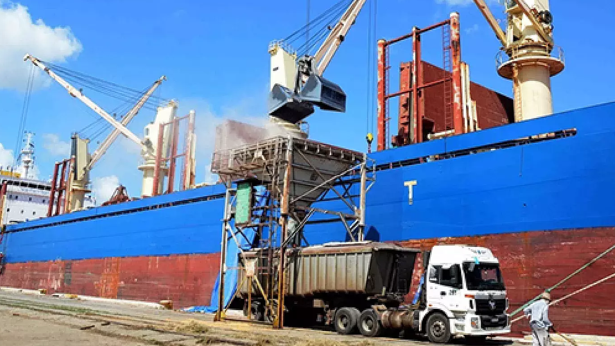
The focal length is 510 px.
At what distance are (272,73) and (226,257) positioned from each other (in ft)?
36.5

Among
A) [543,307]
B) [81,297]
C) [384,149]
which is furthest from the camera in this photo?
[81,297]

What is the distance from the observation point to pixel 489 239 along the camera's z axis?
68.4 feet

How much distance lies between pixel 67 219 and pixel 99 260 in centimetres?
1082

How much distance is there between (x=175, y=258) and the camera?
3686 cm

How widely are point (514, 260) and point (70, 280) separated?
42320 millimetres

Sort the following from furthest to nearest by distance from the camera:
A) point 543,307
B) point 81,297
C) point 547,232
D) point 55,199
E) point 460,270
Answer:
point 55,199
point 81,297
point 547,232
point 460,270
point 543,307

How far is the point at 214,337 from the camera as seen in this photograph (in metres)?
14.9

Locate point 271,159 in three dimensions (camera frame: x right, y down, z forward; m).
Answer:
(-1.62, -0.59, 23.17)

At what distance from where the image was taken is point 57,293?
50.0 m

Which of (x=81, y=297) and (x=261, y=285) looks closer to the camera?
(x=261, y=285)

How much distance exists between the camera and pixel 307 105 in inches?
965

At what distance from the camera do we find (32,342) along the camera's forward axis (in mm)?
13146

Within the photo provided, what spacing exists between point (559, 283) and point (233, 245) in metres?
17.4

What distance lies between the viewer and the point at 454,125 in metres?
27.8

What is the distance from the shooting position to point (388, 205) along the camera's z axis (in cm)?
2510

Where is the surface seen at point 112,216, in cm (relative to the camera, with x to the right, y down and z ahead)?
(-1744, 393, 4570)

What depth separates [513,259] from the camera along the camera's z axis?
20.0 meters

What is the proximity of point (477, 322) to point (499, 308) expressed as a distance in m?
1.28

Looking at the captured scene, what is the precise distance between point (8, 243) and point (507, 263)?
207 ft

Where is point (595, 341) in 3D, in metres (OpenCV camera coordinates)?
(8.92, 5.23, 16.29)

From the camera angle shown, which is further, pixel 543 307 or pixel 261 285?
pixel 261 285

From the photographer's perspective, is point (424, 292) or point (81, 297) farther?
point (81, 297)
